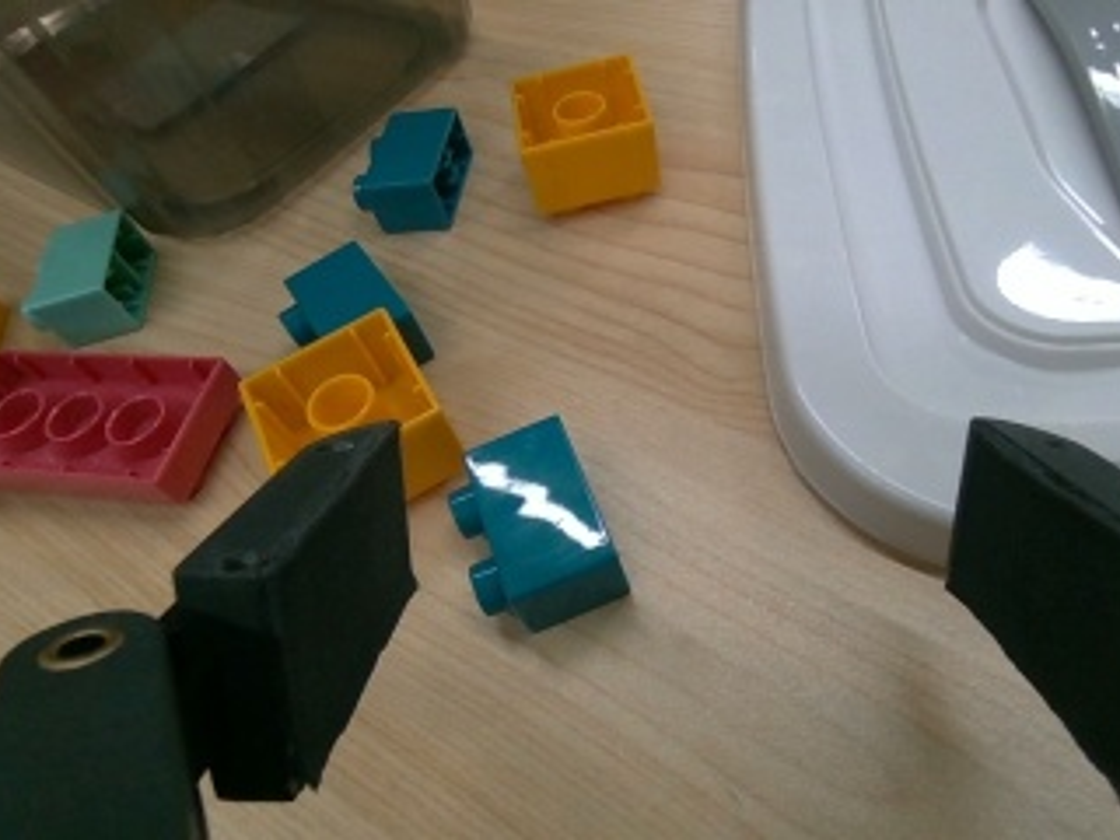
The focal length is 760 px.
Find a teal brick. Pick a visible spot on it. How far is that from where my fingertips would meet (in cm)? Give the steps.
Where the fingertips would meet: at (677, 463), depth ≈ 11.2 cm
Teal brick: at (544, 523), depth ≈ 12.8 cm
Forward = object depth − fingertip depth = 12.8 − 11.2 = 1.6 cm
Right of the fingertips ≈ -2.1 cm
Down from the fingertips ≈ 1.1 cm
Straight-line distance = √(forward² + right² + down²) = √(1.6² + (-2.1)² + 1.1²) = 2.9 cm
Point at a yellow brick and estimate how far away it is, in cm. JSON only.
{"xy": [348, 400], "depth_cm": 14.6}
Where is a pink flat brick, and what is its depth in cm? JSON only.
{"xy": [78, 425], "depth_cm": 16.9}
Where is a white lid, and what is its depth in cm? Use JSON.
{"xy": [1065, 246], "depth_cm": 15.2}
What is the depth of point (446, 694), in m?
0.129
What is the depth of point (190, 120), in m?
0.182
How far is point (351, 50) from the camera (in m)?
0.209
